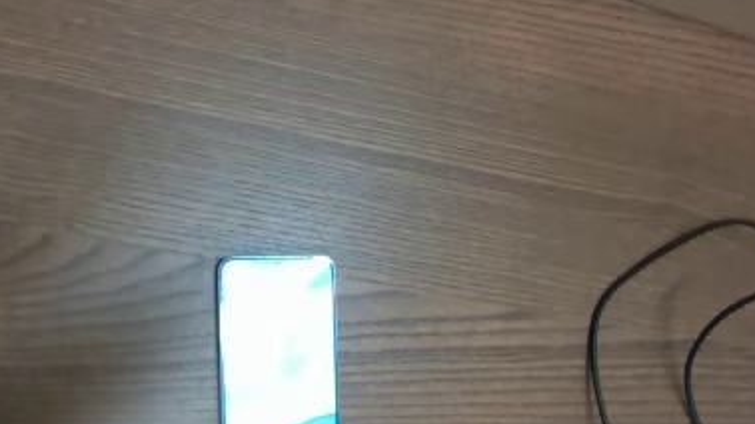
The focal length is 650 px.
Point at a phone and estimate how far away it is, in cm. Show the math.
Position in the image: (278, 293)
Edge pixels: (221, 385), (337, 382)
Apparent span = sqrt((337 - 221)^2 + (385 - 382)^2) = 116 px
Physical span ≈ 7.4 cm
Distance = focal length * physical span / apparent span = 650 * 7.4 / 116 = 41.5 cm
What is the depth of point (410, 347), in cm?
44.3
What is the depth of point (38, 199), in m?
0.383
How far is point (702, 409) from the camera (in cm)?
50.8
